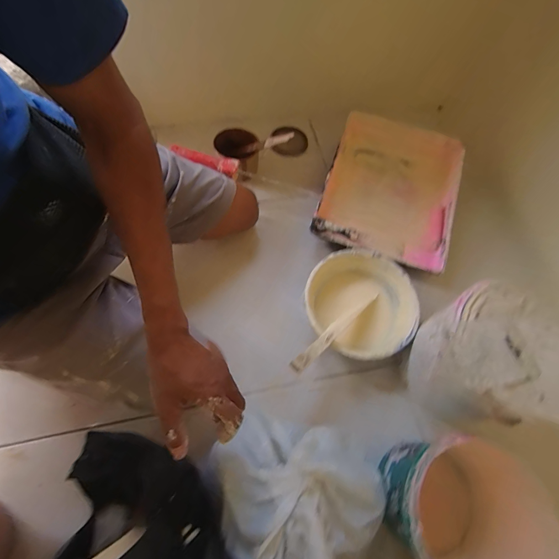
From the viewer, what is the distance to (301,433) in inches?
18.59

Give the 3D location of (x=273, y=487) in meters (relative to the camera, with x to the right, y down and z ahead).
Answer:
(-0.007, 0.252, 0.385)

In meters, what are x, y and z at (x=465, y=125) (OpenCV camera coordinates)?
(0.591, -0.487, 0.989)

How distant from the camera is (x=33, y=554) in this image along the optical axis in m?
0.426

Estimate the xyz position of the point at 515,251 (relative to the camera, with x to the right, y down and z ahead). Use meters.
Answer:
(0.982, -0.117, 1.307)

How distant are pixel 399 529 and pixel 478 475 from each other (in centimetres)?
15.4

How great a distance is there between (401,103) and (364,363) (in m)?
0.910

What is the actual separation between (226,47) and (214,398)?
72.6cm

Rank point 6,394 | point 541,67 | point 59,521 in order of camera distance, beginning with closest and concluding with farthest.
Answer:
point 59,521 → point 6,394 → point 541,67

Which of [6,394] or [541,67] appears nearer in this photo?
[6,394]

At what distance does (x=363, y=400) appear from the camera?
554 mm

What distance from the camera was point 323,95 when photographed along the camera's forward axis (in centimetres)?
104.3

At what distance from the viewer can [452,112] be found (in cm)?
95.1

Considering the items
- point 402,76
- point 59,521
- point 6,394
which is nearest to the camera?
point 59,521

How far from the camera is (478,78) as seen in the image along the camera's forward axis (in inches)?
30.82

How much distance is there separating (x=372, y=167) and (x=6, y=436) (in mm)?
904

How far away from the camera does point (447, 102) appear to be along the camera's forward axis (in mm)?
923

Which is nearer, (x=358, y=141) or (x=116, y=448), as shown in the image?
(x=116, y=448)

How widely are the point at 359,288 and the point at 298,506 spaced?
1.247 feet

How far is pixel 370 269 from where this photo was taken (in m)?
0.620

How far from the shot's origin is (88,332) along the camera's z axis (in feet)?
1.260

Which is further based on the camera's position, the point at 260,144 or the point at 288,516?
the point at 260,144

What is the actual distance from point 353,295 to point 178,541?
455 millimetres
